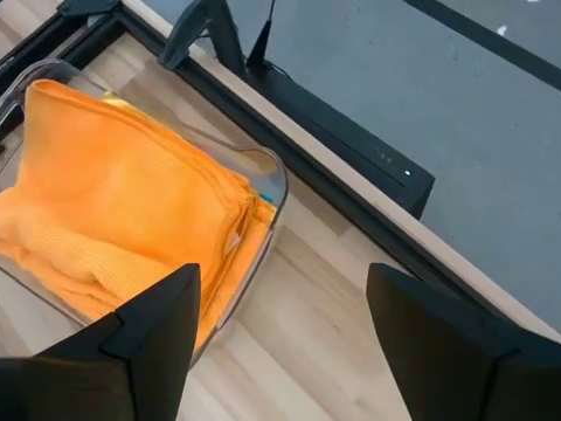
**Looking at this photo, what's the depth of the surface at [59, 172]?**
The surface at [59, 172] sits about 11.6 inches away.

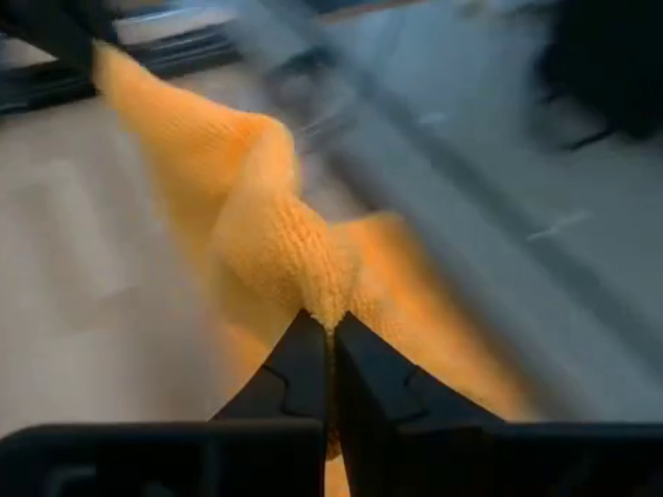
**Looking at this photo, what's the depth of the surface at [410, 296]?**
The surface at [410, 296] sits about 17.1 inches away.

